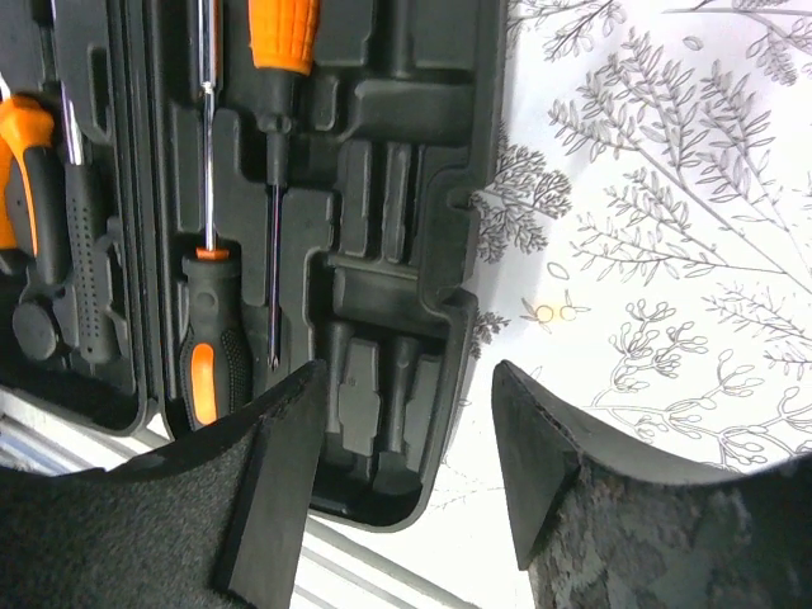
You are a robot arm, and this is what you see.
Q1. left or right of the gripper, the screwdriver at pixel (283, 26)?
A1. Left

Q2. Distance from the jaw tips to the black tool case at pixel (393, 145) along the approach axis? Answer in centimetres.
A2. 7.9 centimetres

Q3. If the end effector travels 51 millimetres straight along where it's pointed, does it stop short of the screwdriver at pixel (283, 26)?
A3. Yes

